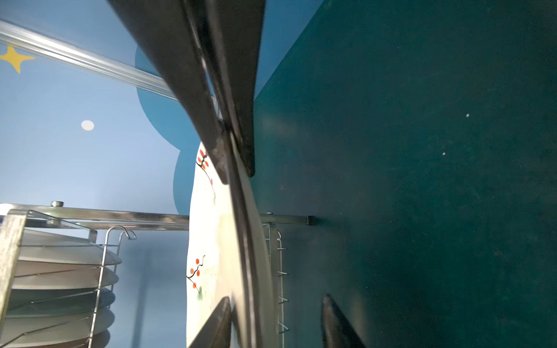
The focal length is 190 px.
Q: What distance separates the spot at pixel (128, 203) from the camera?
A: The depth is 514 mm.
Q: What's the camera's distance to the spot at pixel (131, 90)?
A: That's 574 mm.
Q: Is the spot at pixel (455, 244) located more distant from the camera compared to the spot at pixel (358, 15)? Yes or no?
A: no
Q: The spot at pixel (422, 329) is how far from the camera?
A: 183 mm, roughly.
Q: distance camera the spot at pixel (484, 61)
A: Roughly 167 mm from the viewpoint.
